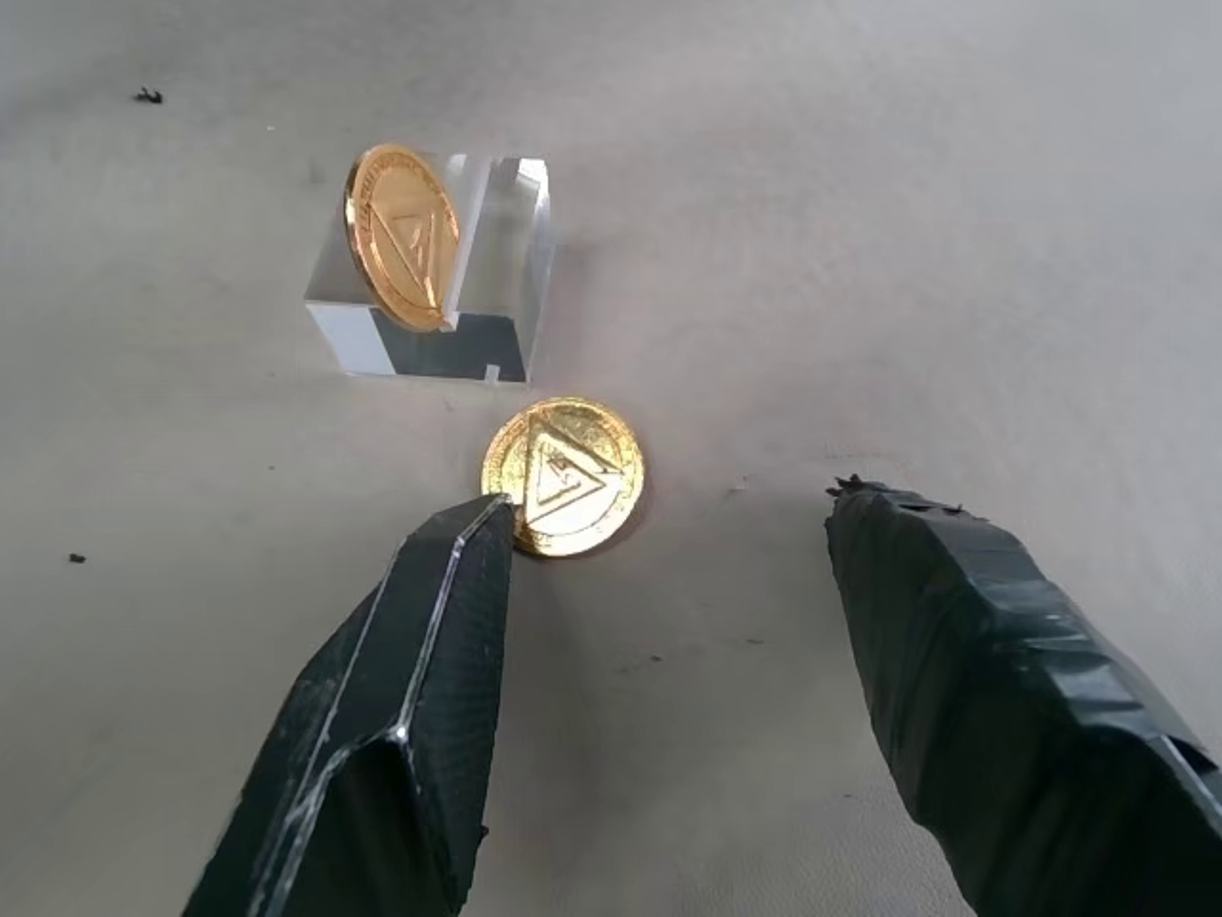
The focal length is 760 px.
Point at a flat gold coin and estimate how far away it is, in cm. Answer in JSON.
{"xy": [564, 478], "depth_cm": 10.6}
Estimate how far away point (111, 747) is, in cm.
9.5
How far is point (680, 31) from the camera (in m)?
0.15
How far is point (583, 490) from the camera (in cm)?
10.5
